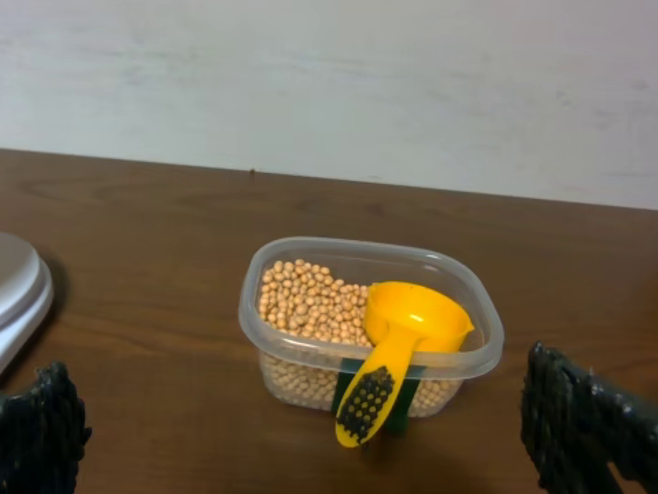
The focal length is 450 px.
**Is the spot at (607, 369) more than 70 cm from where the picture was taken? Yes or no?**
No

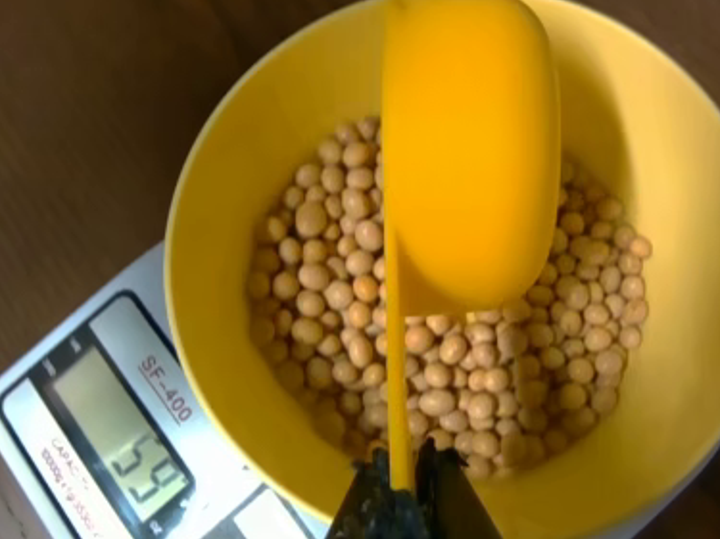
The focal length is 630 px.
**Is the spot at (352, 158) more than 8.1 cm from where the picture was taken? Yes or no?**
Yes

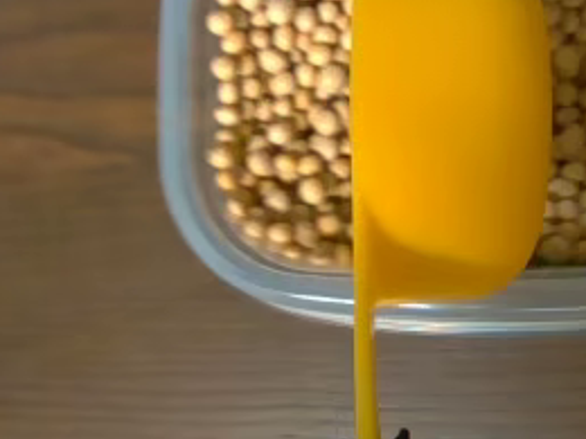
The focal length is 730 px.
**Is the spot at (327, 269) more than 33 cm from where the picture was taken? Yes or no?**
No

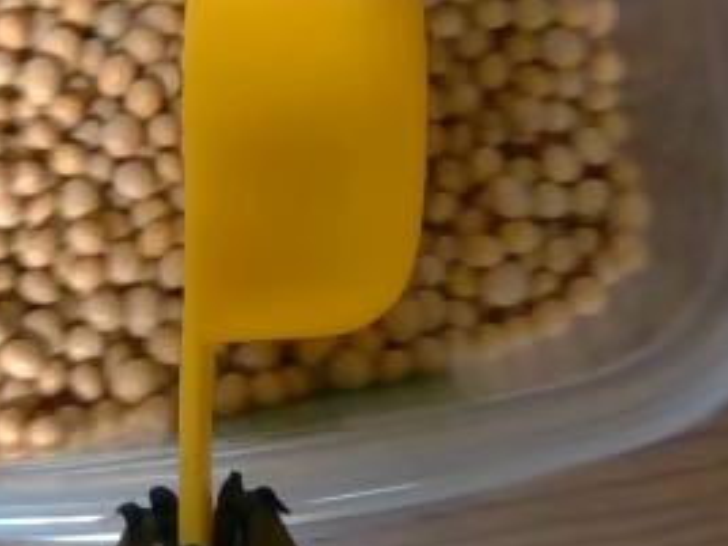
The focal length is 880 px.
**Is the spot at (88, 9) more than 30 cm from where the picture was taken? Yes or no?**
No

